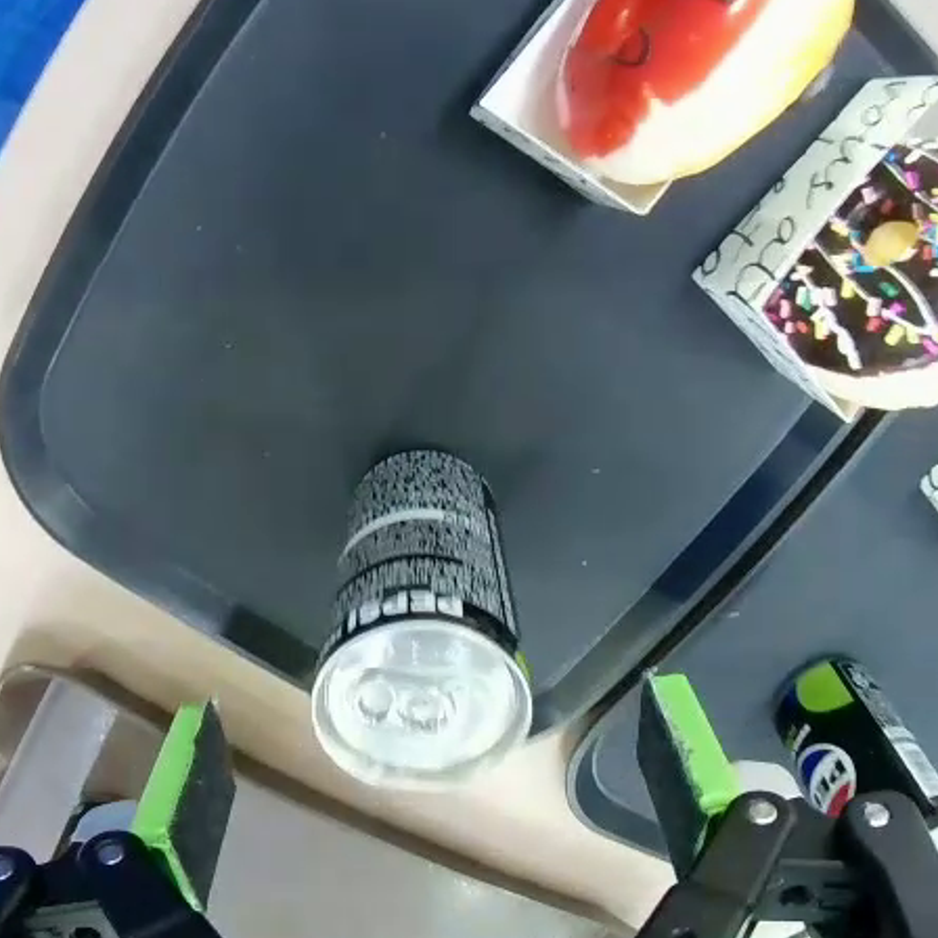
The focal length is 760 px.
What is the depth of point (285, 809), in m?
0.34
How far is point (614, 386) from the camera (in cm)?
25.3
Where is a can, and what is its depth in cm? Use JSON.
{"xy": [421, 616], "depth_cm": 16.1}
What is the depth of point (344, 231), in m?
0.23
